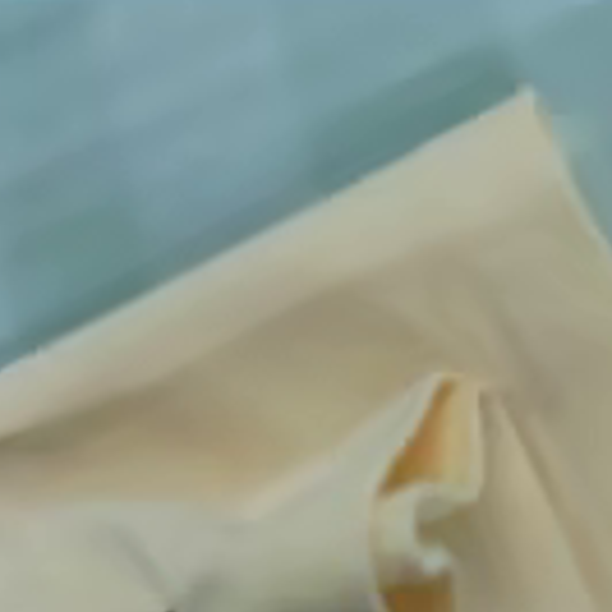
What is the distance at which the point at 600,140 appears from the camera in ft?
0.57

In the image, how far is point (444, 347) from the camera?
18.7 cm

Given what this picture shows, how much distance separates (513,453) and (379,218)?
4.7 cm

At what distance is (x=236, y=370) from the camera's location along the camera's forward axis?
7.92 inches

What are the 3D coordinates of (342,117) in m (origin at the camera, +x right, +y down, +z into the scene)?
(0.006, -0.033, 0.195)

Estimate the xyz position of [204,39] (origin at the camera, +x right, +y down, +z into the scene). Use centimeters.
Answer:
(-2.0, -5.1, 20.8)

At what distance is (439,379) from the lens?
0.18m

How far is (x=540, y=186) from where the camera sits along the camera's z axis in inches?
7.05

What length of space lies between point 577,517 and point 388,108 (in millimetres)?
77

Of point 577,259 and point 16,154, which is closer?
point 577,259

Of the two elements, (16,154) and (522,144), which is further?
(16,154)

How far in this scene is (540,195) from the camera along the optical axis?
0.18m

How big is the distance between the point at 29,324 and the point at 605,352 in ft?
0.40

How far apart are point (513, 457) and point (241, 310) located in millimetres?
57

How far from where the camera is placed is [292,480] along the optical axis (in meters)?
0.20

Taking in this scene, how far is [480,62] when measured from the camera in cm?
18.4

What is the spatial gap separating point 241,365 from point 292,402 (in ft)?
0.04

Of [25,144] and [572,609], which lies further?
[25,144]

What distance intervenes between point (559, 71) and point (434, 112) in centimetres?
2.1

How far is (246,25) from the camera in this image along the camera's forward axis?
0.670 ft

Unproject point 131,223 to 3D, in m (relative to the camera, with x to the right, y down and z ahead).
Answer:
(-0.036, -0.017, 0.218)
